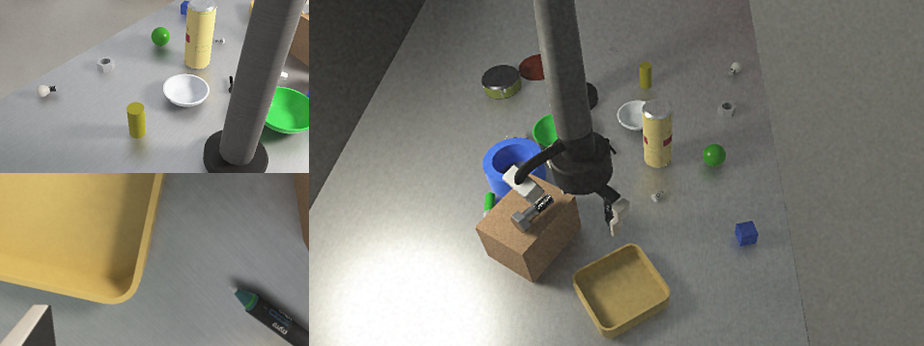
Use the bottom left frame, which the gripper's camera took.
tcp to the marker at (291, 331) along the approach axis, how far ~9.8 cm
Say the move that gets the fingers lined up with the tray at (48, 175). left: 9.2 cm and up: 2.9 cm
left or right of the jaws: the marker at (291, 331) right
